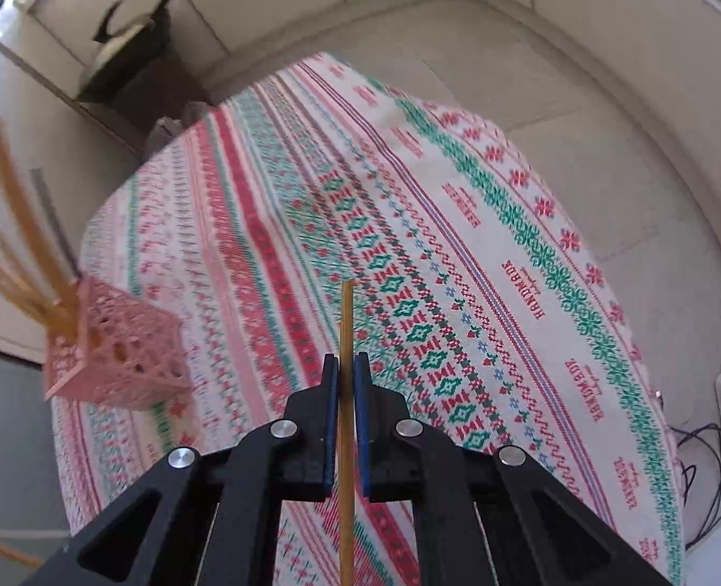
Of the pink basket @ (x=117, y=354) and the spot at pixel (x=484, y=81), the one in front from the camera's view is the pink basket @ (x=117, y=354).
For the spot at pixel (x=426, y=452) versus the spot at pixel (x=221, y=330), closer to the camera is the spot at pixel (x=426, y=452).
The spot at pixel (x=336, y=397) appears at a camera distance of 9.9 centimeters.
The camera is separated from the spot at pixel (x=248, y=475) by 6.2 centimeters.
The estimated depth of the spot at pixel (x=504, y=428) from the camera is 16.1 centimeters.
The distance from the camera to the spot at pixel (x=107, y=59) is 42.0 centimeters.
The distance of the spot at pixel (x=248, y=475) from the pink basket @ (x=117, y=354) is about 17.1 centimeters.
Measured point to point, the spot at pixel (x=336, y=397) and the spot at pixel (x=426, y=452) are 3.7 centimeters apart.
